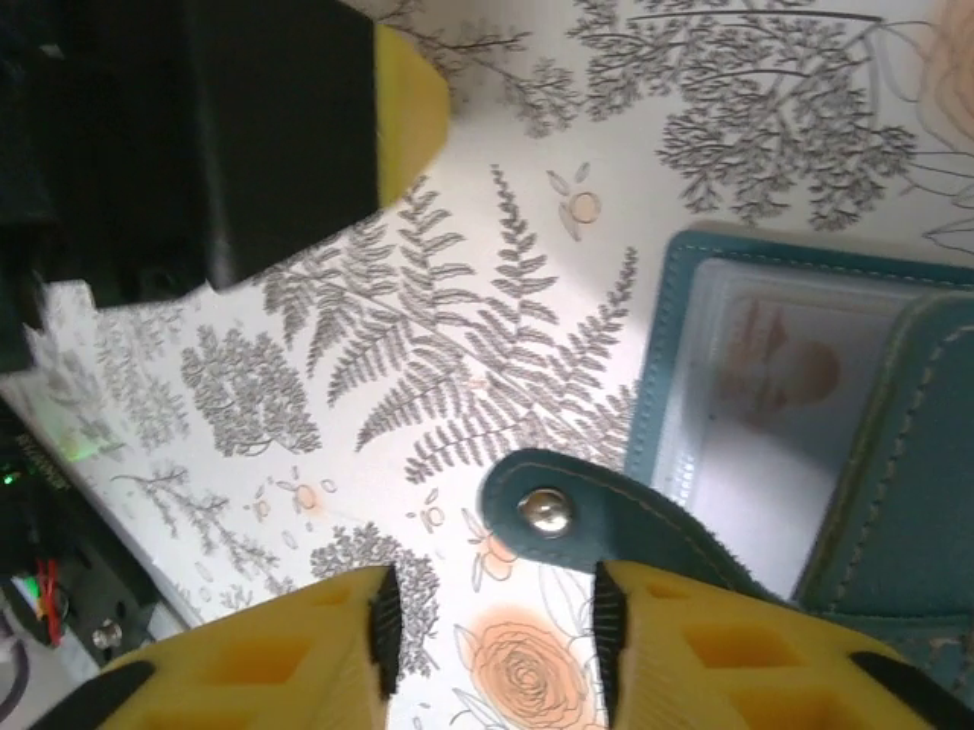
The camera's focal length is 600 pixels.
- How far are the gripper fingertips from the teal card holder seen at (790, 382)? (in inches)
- It measures 2.9 in.
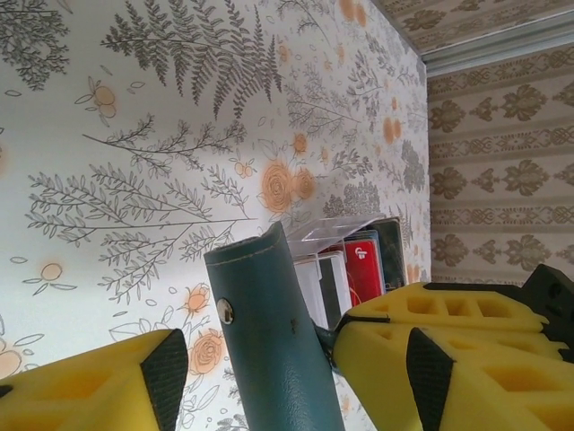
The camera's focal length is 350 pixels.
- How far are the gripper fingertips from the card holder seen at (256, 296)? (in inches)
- It measures 0.8 in.
